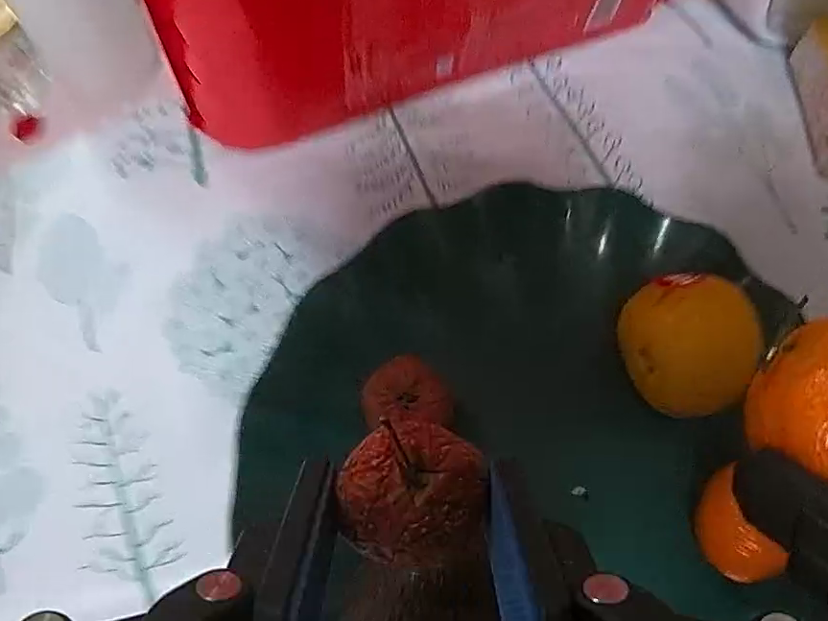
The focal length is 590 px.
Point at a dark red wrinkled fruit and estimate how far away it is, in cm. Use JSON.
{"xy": [413, 485], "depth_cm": 10.2}
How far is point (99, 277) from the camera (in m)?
0.250
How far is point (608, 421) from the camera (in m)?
0.214
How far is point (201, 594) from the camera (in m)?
0.074
